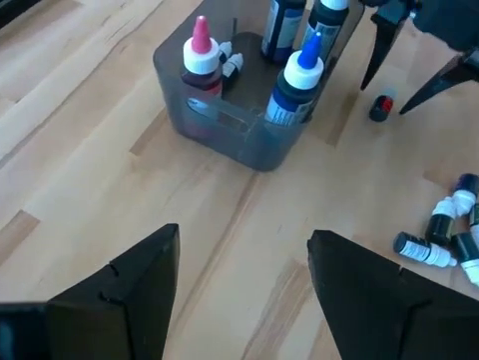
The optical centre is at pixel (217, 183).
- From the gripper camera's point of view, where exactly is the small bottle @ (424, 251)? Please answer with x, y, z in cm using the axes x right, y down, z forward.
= [17.9, 5.8, 27.6]
